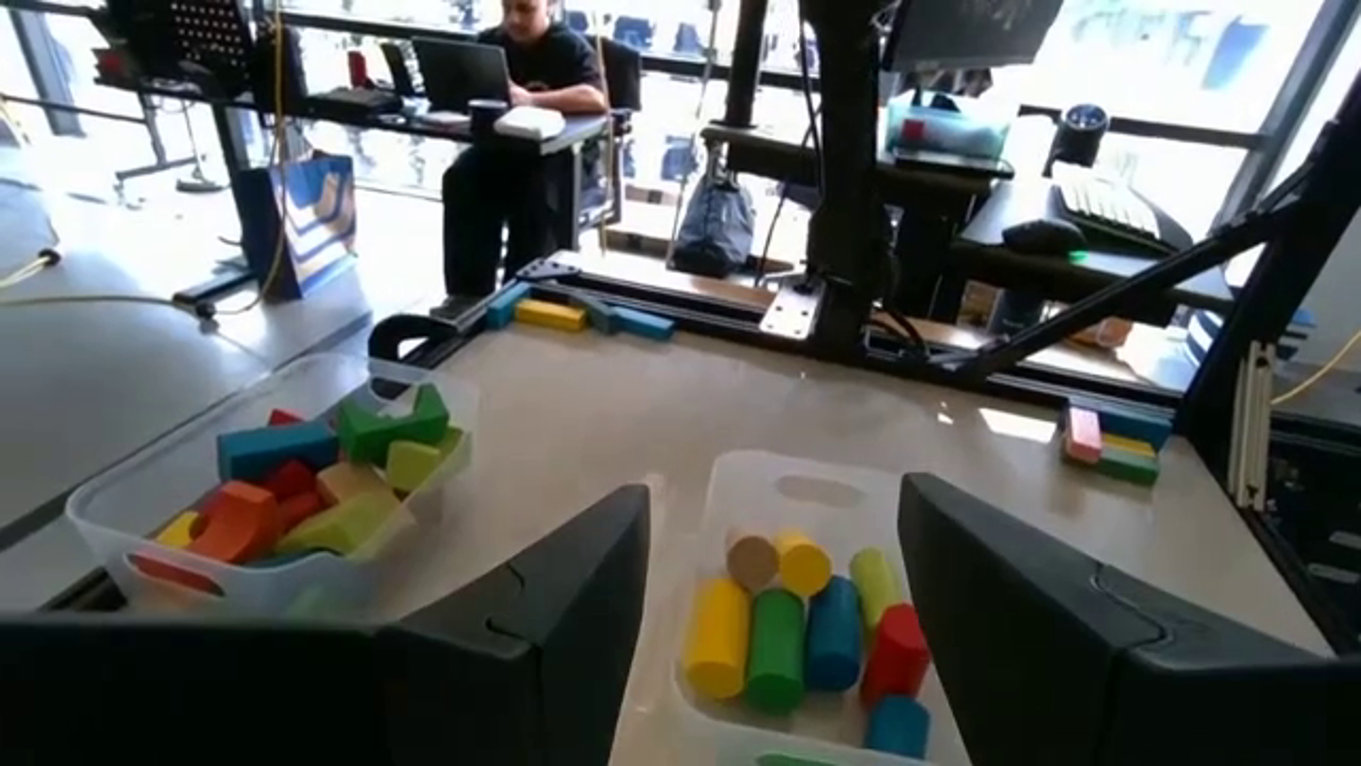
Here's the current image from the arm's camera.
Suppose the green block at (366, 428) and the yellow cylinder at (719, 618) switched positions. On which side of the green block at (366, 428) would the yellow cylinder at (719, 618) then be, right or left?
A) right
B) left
B

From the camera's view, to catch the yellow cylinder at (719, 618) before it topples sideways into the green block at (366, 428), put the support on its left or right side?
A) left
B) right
A

